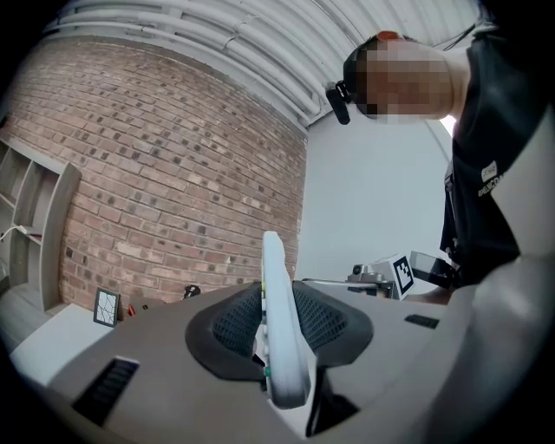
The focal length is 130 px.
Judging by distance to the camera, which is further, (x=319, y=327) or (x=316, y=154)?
(x=316, y=154)

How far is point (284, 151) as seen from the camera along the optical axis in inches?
41.06

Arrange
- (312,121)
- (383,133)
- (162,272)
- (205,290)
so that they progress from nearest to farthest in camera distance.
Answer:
(162,272) → (205,290) → (383,133) → (312,121)

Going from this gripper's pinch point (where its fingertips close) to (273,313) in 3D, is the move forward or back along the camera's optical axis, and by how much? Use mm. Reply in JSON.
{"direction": "back", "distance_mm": 29}

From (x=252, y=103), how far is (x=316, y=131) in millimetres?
754

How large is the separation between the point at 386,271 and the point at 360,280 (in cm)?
4.8

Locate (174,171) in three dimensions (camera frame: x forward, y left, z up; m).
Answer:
(0.523, 0.496, 0.242)

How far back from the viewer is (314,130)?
130.4cm

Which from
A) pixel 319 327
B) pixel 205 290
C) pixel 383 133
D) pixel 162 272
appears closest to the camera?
pixel 319 327

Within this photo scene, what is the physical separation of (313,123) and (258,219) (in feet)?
4.662

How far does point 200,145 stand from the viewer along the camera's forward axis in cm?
61.1

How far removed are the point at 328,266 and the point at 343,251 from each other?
0.457ft

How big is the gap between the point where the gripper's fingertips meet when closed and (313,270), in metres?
0.836

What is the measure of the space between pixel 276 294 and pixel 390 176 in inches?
38.15

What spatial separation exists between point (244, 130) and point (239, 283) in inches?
39.08

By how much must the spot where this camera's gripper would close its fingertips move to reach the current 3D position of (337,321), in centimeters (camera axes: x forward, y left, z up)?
(-5.2, -2.5, -0.2)

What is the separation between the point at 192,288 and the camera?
480mm

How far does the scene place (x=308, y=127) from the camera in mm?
1394

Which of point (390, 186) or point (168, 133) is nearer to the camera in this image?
point (168, 133)

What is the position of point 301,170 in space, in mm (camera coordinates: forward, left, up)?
(1154, -227, 466)

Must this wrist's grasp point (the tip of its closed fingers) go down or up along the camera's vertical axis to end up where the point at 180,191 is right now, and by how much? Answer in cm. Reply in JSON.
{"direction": "up", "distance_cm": 19.5}

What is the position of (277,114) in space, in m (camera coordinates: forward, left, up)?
(1.069, -0.012, 1.028)

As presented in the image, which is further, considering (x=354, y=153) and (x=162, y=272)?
(x=354, y=153)

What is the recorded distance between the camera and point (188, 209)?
55.7cm

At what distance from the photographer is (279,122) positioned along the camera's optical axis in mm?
1066

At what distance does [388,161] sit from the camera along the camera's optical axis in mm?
678

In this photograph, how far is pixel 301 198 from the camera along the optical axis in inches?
43.01
